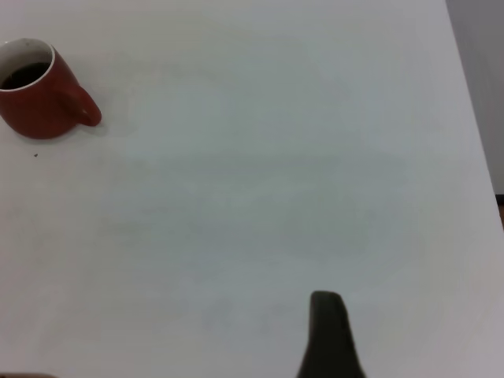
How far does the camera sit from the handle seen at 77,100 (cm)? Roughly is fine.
54
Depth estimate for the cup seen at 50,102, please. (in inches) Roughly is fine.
21
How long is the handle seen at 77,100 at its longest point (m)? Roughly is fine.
0.06
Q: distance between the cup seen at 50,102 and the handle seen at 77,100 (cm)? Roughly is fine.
3
